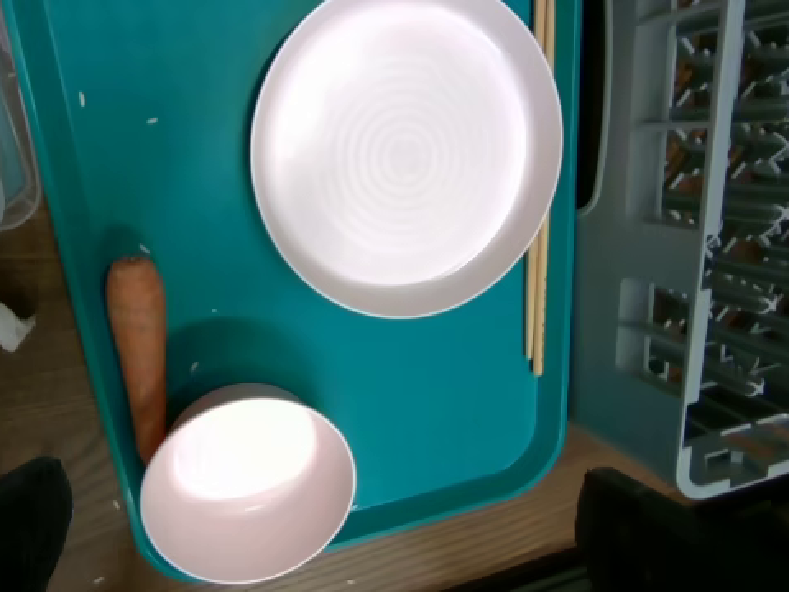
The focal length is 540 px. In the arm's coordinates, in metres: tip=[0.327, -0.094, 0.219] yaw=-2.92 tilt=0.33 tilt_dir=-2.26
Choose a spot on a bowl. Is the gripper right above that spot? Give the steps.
Bowl: pixel (249, 485)
Spot straight below the gripper: (221, 259)
Error right in the picture ≈ 0.011 m
Error up in the picture ≈ -0.144 m
Picture right, in the arm's axes = (cos(yaw), sin(yaw)) = (cos(-2.92), sin(-2.92)) = (-0.976, -0.220)
Picture up, in the arm's axes = (-sin(yaw), cos(yaw)) = (0.220, -0.976)
Move = error right * picture right + error up * picture up = 0.011 * (-0.976, -0.220) + (-0.144) * (0.220, -0.976) = (-0.042, 0.138) m
Target = tip + move = (0.327, -0.094) + (-0.042, 0.138) = (0.285, 0.044) m
Distance to move = sqrt((-0.042)^2 + 0.138^2) = 0.144 m
Lined up (within 0.02 m)? 0.144 >= 0.02, so no
